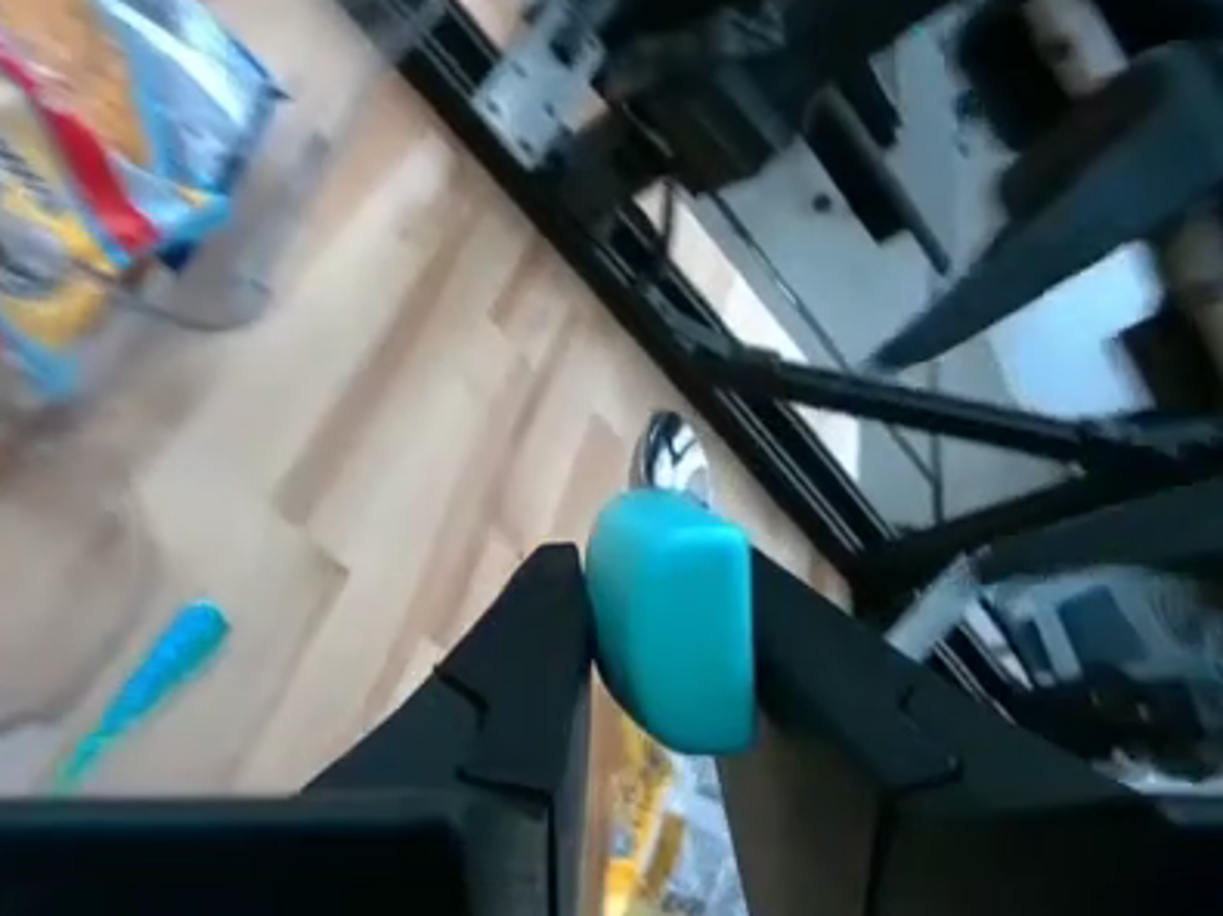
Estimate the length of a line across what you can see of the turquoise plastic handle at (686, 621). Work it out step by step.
Real size: about 1.3 cm
Endpoints: (597, 624), (752, 619)
Apparent size = sqrt((752 - 597)^2 + (624 - 619)^2) = 155 px
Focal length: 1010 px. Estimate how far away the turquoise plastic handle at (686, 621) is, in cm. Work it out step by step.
Distance = focal length * real size / apparent size = 1010 * 1.3 / 155 = 8.5 cm
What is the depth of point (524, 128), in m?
0.602
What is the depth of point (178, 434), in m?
0.375
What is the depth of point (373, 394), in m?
0.458
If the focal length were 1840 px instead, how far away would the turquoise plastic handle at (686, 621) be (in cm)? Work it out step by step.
Distance = focal length * real size / apparent size = 1840 * 1.3 / 155 = 15.4 cm
